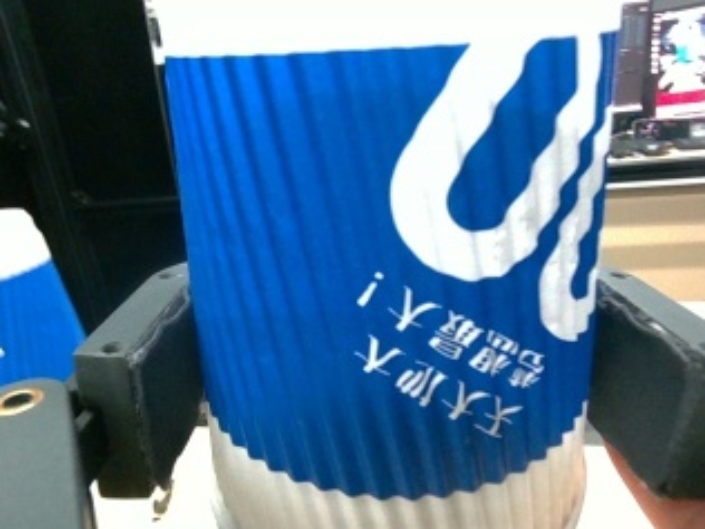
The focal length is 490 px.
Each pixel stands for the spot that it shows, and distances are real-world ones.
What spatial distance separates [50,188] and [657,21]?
183.7 cm

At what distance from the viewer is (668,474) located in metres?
0.069

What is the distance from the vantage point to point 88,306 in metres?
1.353

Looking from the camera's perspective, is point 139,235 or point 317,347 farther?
point 139,235

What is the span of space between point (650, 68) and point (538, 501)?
1862mm

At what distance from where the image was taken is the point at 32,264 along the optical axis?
177mm

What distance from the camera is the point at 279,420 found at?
2.47 inches

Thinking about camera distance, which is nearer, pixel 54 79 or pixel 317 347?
pixel 317 347

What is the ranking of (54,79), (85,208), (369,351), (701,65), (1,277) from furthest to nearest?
(701,65) > (85,208) > (54,79) > (1,277) > (369,351)

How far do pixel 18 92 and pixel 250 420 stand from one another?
1397 mm

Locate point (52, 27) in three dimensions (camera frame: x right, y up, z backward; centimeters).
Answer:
(-72.6, 57.3, -115.4)

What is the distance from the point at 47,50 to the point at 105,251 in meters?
0.529

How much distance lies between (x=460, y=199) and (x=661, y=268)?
1.603 metres

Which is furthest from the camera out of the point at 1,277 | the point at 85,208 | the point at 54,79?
the point at 85,208

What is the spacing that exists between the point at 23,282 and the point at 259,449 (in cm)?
15.2

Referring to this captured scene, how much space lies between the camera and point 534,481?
0.067m

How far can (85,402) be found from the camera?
66 millimetres

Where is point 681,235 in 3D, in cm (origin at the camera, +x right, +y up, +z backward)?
(91.6, 8.1, -135.2)

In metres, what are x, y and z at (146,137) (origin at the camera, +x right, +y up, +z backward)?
(-0.537, 0.332, -1.251)

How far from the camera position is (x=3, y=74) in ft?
3.708

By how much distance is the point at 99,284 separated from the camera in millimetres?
1380

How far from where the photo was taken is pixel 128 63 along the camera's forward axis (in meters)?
1.181

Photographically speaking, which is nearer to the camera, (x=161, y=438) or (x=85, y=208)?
(x=161, y=438)
